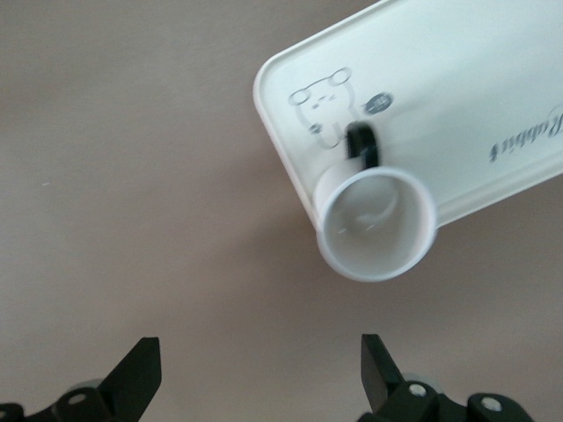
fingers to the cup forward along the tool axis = 20 cm.
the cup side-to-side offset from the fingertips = Right by 11 cm.
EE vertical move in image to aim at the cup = Up.
